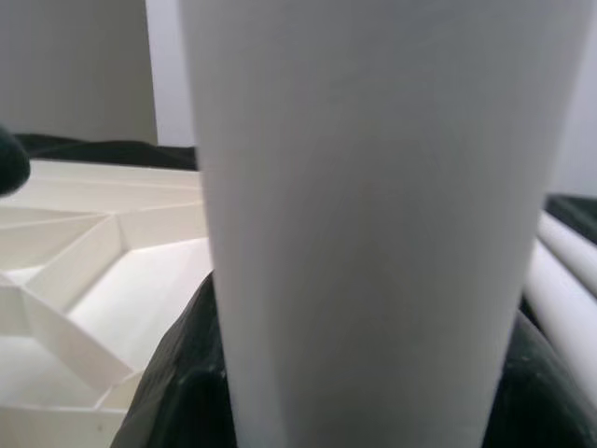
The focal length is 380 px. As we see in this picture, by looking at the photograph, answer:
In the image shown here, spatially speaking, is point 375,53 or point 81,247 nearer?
point 375,53

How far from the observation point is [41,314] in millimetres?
194

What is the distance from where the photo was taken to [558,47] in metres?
0.048

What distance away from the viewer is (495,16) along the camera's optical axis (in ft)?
0.143

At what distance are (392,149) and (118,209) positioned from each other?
33.1 centimetres

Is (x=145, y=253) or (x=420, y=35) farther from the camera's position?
(x=145, y=253)

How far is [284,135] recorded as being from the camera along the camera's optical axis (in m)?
0.049

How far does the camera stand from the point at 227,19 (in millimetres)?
46

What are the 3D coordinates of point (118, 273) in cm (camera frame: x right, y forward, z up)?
(-12.7, 26.4, -3.7)

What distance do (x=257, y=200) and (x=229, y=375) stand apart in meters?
0.030

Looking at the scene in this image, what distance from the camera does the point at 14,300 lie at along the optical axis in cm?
20.2

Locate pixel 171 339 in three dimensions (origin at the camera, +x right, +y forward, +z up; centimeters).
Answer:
(-2.2, 6.6, -2.1)

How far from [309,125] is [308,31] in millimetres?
11

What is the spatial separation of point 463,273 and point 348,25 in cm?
3.7

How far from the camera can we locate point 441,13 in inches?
1.68

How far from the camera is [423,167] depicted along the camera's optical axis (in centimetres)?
4.9

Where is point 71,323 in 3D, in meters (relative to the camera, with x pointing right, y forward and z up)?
(-0.109, 0.180, -0.050)

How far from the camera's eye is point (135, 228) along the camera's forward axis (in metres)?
0.298

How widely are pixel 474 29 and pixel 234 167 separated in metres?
0.035
